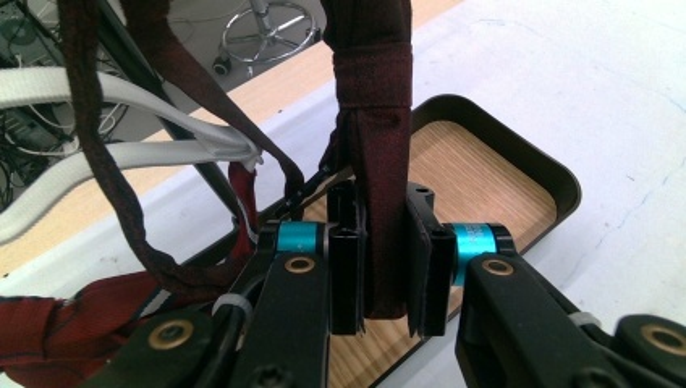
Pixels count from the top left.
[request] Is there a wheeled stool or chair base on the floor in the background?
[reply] Yes, a metal base with casters is visible on the floor in the background.
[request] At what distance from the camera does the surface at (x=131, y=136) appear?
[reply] 117 centimeters.
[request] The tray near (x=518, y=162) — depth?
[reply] 20 centimeters.
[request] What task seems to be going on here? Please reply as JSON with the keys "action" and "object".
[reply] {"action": "gripping and handling", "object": "dark red strip of fabric"}
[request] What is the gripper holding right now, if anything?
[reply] A dark red fabric strip
